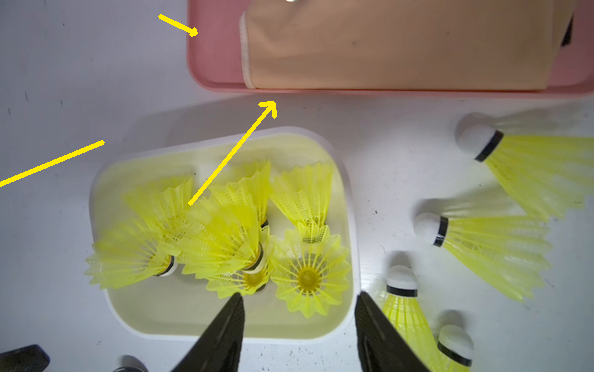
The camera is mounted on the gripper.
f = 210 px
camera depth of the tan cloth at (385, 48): 18.8 cm
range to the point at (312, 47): 19.3 cm
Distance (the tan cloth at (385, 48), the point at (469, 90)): 8.1 cm
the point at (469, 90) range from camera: 18.3 cm
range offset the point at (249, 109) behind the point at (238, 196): 4.9 cm
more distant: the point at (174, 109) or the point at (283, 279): The point at (174, 109)
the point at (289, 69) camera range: 19.7 cm
